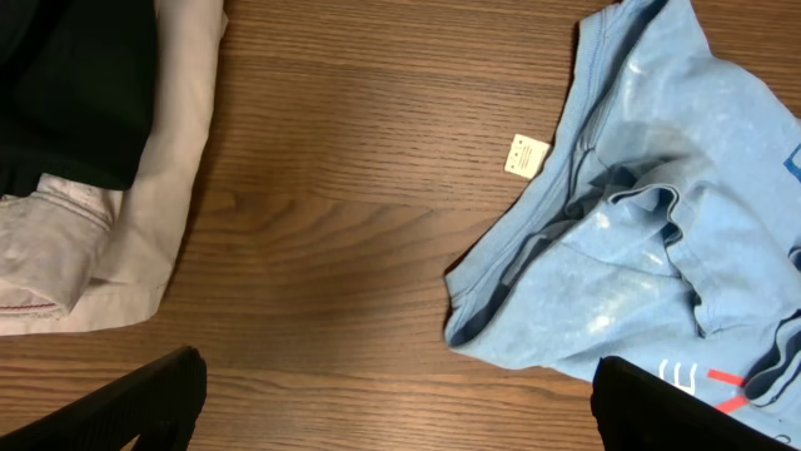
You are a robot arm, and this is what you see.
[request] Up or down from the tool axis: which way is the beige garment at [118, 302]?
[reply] Down
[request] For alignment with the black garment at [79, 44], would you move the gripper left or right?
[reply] Left
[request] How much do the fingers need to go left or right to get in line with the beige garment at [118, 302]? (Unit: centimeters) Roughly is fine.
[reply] Left by 17 centimeters
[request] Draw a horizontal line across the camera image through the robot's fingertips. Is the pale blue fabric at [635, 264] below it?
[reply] Nope
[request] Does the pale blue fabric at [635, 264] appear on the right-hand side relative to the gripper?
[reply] Yep
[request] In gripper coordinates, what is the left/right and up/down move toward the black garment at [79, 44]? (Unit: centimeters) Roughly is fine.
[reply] Left by 12 centimeters and up by 7 centimeters
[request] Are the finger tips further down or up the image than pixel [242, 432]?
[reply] Up
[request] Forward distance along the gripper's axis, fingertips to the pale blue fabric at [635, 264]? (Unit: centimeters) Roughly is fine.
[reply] About 16 centimeters
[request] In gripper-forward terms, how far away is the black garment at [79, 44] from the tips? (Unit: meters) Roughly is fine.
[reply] About 0.10 meters
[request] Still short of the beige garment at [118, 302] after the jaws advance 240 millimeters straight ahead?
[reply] Nope
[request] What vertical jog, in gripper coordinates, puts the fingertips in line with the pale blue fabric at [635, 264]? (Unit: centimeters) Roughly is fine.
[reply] Down by 7 centimeters
